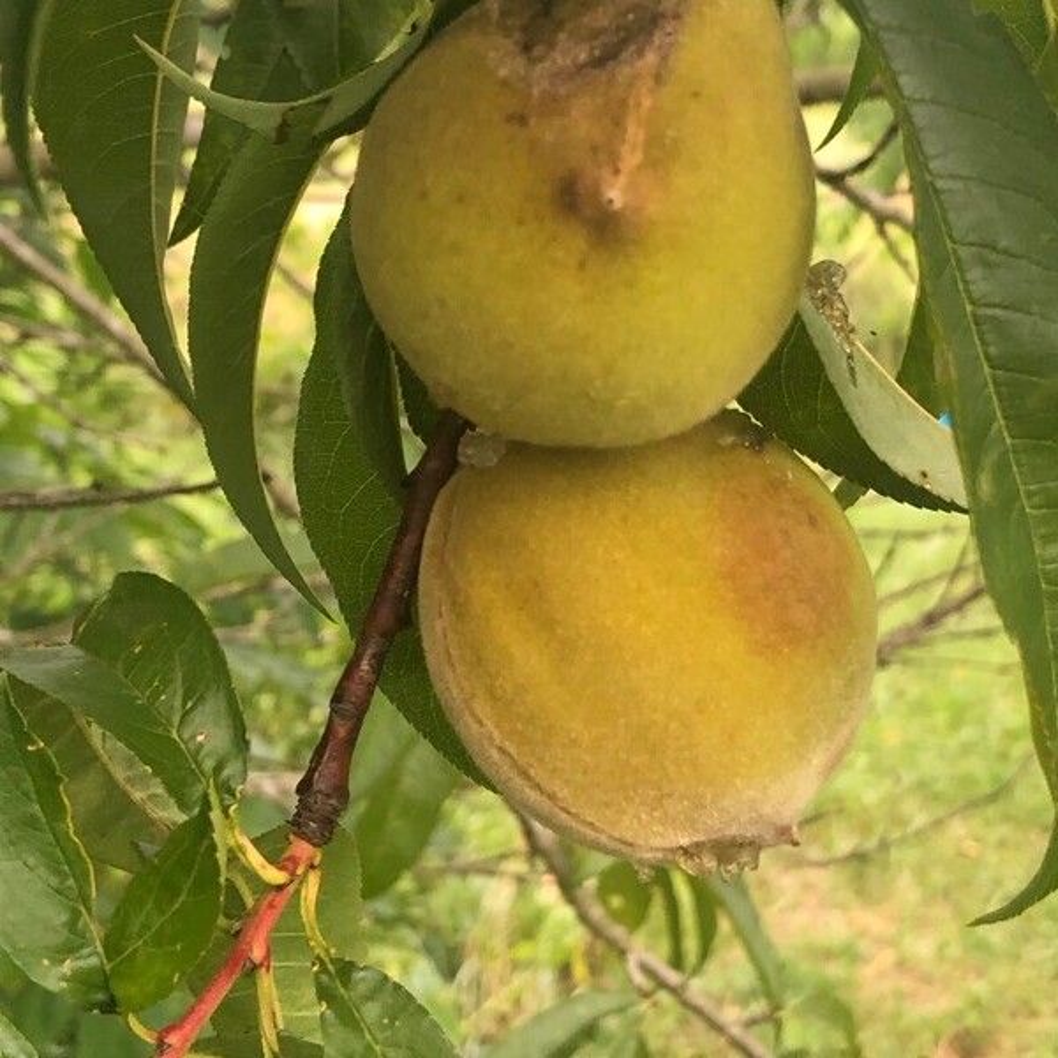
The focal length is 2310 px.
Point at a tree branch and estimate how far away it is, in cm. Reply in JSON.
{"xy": [335, 736], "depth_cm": 29.8}
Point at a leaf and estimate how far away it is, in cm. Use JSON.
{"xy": [358, 478], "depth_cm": 34.0}
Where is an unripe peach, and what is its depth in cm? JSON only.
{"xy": [653, 639], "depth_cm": 27.8}
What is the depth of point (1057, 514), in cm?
25.4
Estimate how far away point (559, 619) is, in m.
0.28
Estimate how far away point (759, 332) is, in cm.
26.7
